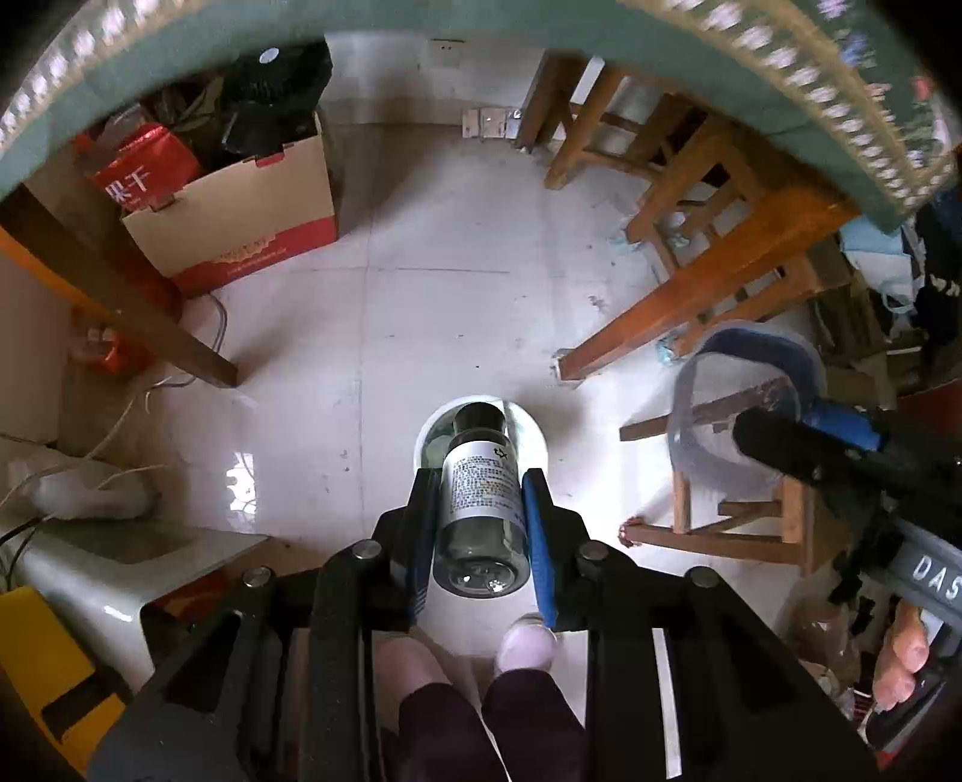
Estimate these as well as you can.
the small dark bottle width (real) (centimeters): 2.4
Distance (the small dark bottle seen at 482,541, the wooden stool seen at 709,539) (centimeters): 52.0
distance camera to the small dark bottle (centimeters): 8.8
